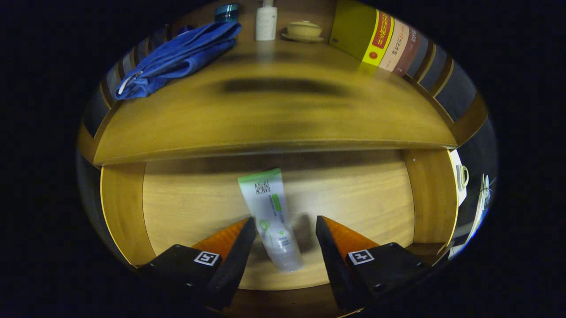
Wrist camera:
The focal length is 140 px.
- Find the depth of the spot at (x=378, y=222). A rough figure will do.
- About 6 inches
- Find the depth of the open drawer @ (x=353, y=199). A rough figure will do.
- About 7 inches
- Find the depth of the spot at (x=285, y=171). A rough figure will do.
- About 7 inches
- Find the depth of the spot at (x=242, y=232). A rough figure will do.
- About 4 inches
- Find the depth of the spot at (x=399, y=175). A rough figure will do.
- About 7 inches
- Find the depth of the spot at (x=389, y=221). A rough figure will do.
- About 6 inches
